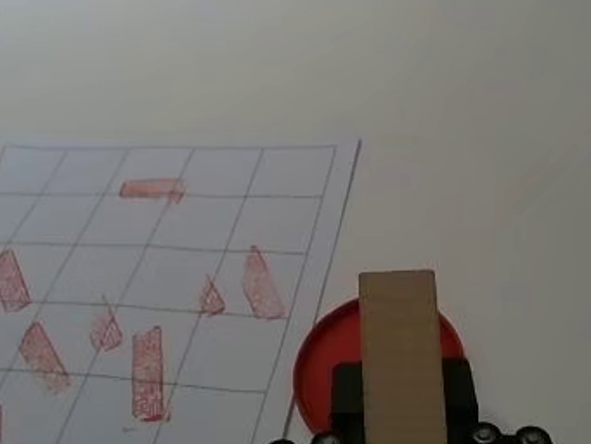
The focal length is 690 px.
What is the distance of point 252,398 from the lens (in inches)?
10.64

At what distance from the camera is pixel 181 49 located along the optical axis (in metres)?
0.422

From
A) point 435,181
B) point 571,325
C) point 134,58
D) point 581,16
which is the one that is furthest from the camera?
point 134,58

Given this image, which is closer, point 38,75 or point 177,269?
point 177,269

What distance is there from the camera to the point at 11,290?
33.9cm

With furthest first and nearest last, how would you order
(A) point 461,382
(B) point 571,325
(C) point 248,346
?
(C) point 248,346, (B) point 571,325, (A) point 461,382

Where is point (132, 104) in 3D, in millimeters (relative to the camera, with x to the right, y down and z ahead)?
(-92, -67, 401)

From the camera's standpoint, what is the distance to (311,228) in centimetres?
31.5

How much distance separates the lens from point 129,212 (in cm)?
35.1

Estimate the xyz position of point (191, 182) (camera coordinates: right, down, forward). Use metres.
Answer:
(-0.051, -0.020, 0.352)

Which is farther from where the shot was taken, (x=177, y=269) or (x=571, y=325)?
(x=177, y=269)

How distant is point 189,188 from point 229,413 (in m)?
0.125

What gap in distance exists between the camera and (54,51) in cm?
45.3

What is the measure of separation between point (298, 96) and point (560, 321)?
0.187 m

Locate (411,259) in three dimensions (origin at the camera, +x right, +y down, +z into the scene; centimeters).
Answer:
(5.0, 1.6, 29.1)

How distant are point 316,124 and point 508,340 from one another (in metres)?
0.155

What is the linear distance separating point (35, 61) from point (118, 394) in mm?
253

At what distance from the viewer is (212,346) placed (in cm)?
29.0

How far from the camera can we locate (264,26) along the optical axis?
0.415m

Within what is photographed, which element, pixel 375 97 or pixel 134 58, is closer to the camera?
pixel 375 97

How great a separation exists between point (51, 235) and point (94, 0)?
0.200 meters

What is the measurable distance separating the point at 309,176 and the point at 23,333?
14.6cm

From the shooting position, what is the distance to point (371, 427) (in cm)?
15.3
